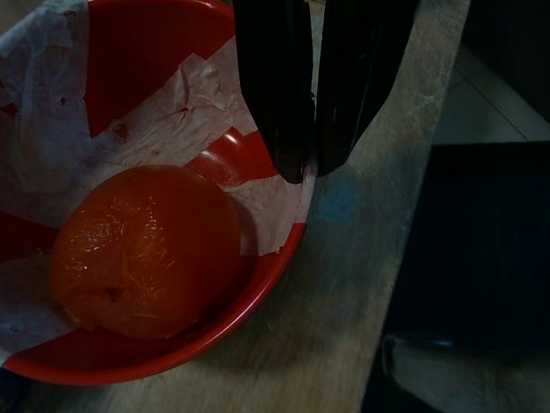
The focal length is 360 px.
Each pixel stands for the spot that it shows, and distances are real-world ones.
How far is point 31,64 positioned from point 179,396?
14.8 cm

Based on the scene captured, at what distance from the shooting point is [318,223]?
174 mm

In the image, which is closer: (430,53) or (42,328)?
(42,328)

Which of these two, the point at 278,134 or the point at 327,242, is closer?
the point at 278,134

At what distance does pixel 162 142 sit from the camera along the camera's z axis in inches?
6.23

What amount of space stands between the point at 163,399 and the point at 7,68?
0.506 ft

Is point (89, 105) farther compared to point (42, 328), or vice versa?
point (89, 105)

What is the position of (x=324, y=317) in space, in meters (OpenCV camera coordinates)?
(0.021, 0.047, 0.153)

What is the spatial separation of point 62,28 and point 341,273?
0.156 m

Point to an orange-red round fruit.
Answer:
[148,249]

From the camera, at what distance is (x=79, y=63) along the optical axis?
0.479 feet

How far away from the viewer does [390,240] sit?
6.57 inches

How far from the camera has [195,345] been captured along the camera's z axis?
0.104 metres

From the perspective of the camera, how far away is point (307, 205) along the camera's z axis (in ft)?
0.342

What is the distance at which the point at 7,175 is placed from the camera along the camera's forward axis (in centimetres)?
16.3

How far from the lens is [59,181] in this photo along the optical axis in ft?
0.527

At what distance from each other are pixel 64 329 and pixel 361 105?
107 millimetres

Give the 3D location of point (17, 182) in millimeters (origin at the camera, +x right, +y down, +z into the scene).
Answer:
(-119, -11, 165)
